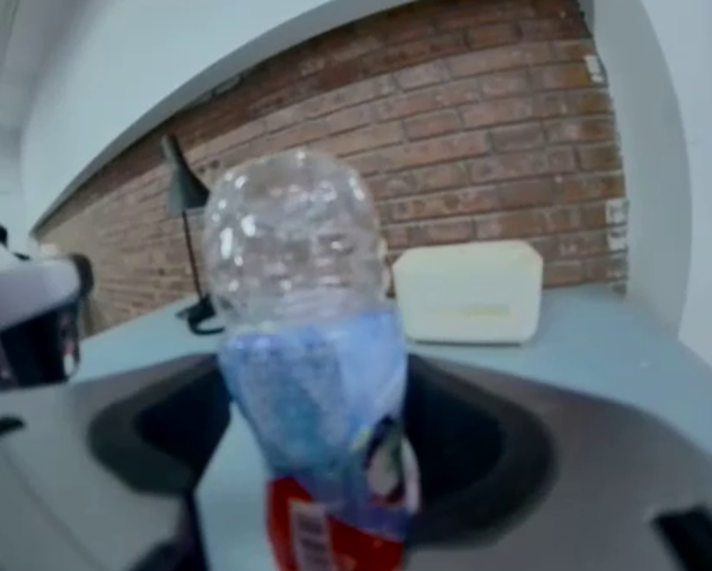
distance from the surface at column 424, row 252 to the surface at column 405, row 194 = 162 mm
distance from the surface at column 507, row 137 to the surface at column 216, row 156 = 790 mm
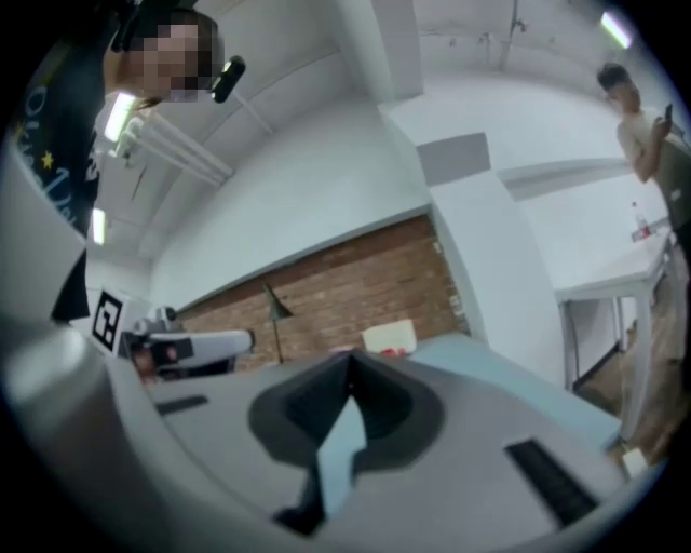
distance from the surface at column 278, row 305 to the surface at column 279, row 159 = 1311 mm
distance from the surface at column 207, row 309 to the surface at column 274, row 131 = 2184 mm
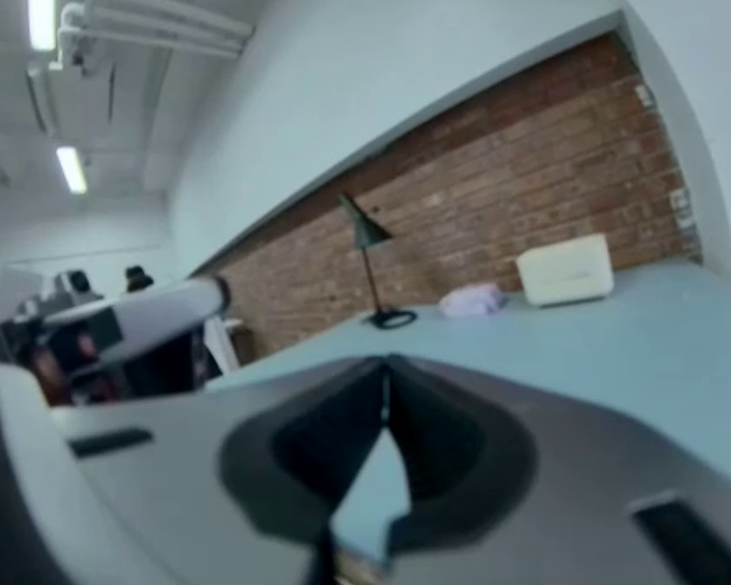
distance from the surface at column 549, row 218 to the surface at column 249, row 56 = 2095 mm
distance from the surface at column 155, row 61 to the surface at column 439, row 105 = 2714 mm
